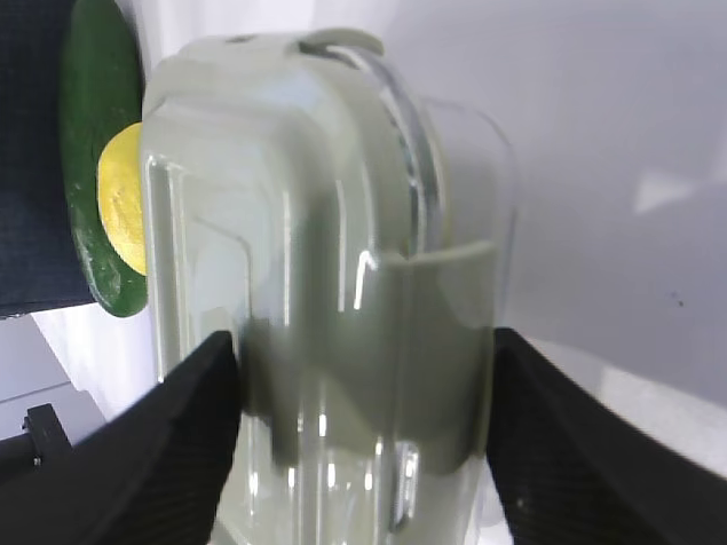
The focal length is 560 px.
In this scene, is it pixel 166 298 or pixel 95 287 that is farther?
pixel 95 287

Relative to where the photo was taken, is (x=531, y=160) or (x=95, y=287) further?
(x=95, y=287)

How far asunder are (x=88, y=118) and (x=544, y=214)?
0.245 m

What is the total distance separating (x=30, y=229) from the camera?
1.081 ft

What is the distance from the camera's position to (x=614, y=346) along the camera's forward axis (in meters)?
0.119

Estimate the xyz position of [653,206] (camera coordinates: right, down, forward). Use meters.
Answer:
(0.055, -0.013, 0.108)

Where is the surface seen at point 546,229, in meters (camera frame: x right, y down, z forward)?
(0.041, -0.010, 0.126)

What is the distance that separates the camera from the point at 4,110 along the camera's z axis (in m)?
0.300

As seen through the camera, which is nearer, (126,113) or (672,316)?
(672,316)

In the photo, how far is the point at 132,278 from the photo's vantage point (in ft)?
1.011

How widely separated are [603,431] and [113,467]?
0.067m

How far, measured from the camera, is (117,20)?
289 mm

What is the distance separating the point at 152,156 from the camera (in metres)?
0.135

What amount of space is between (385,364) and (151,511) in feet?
0.126

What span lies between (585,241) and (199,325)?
91mm

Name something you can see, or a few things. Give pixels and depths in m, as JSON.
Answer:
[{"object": "lunch box", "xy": [318, 250], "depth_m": 0.092}]

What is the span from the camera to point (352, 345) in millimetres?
93

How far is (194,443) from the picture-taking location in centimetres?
9.4
